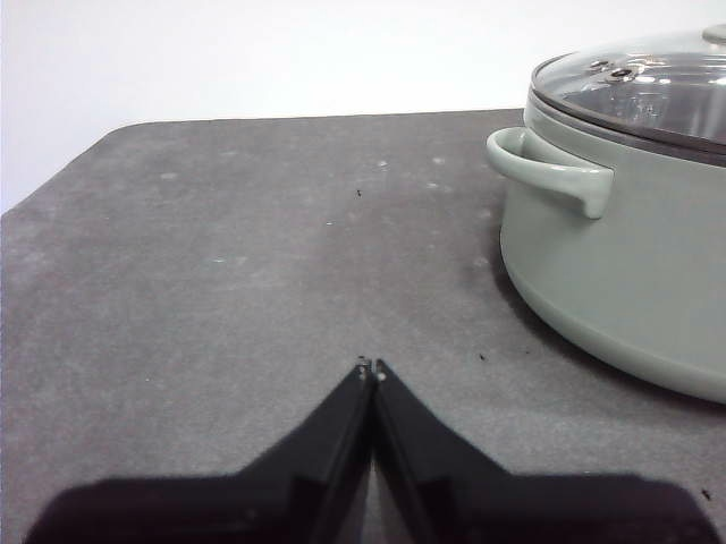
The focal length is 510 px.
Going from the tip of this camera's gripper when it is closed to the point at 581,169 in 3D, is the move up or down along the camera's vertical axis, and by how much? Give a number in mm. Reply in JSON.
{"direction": "up", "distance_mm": 75}

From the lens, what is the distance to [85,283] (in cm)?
39.5

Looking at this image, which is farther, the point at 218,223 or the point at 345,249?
the point at 218,223

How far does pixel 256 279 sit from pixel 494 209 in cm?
22.9

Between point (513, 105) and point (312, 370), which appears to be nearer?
point (312, 370)

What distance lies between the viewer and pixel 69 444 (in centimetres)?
26.6

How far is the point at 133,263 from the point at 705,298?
39.1 cm

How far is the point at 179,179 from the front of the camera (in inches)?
22.55

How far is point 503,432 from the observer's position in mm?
264

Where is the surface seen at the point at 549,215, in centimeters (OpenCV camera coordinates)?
(9.4, -3.0, 27.3)

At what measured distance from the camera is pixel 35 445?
26.6 centimetres

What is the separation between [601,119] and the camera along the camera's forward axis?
238 mm

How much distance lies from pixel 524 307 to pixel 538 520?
1.022ft

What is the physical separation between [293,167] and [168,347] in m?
0.318

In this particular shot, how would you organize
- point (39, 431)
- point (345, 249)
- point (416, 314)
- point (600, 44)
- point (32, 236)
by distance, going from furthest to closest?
point (600, 44) → point (32, 236) → point (345, 249) → point (416, 314) → point (39, 431)

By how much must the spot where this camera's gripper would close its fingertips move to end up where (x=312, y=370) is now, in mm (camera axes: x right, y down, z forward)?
(-35, 31, 175)

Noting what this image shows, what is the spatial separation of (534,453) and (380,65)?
2.066 ft

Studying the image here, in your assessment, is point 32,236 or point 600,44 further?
point 600,44

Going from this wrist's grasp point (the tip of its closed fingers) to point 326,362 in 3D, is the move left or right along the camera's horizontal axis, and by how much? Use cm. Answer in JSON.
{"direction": "left", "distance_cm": 2.8}

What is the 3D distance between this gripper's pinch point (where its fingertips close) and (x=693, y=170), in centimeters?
16.7

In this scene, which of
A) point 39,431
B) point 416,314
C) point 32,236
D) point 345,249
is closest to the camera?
point 39,431

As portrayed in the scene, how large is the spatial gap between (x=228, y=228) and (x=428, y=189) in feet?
0.659

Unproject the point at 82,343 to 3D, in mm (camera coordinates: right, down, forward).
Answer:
(-187, 46, 334)

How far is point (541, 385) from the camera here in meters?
0.290

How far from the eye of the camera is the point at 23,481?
0.816 feet

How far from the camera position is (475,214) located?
0.473m

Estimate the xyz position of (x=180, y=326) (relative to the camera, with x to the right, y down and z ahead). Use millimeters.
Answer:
(-127, 36, 345)
